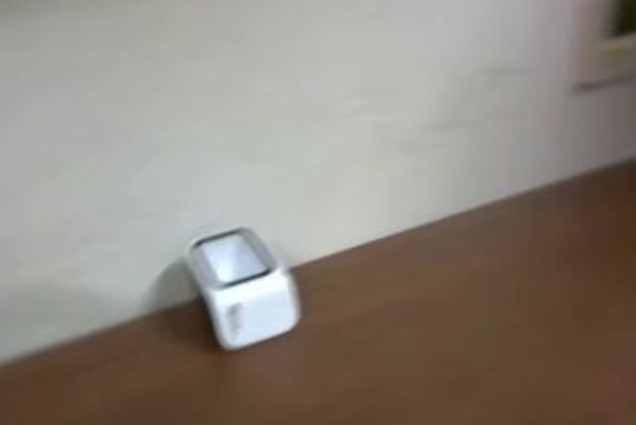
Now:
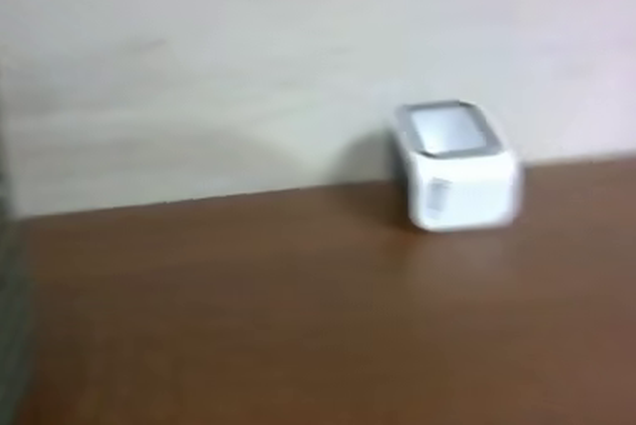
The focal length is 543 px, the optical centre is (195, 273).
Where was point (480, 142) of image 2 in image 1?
[258, 263]
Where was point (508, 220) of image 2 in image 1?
[295, 324]
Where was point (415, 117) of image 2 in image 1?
[204, 249]
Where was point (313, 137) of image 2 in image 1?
[124, 275]
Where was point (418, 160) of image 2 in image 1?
[212, 293]
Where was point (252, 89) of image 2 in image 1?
[58, 246]
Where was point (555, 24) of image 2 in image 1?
[297, 154]
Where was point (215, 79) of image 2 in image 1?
[21, 243]
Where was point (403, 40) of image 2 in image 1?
[182, 185]
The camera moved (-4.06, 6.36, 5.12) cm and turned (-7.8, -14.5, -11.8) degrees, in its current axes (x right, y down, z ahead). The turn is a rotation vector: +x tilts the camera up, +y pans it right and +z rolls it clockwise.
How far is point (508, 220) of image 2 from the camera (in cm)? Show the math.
Same point in image 1: (295, 324)
Lens distortion: small
Without the rotation = (295, 324) rotated by (7.8, 14.5, 11.8) degrees = (439, 287)
Disparity in x = 439 - 508 = -69 px
Pixels from centre = 439 - 195 = 244 px
Depth = (focal length * move right - pixels from centre * move ahead) / disparity = (543 * (-4.06) - 244 * 5.12) / (-69) = (-2204.58 - 1249.28) / (-69) = -3453.86 / (-69) = 50.1 cm
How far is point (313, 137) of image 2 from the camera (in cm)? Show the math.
Same point in image 1: (124, 275)
Lens distortion: small
Without the rotation = (124, 275) rotated by (7.8, 14.5, 11.8) degrees = (270, 200)
Disparity in y = 200 - 137 = 63 px
Pixels from centre = 200 - 273 = -73 px
Depth = (focal length * move down - pixels from centre * move ahead) / disparity = (543 * 6.36 - (-73) * 5.12) / 63 = (3453.48 - (-373.76)) / 63 = 3827.24 / 63 = 60.7 cm
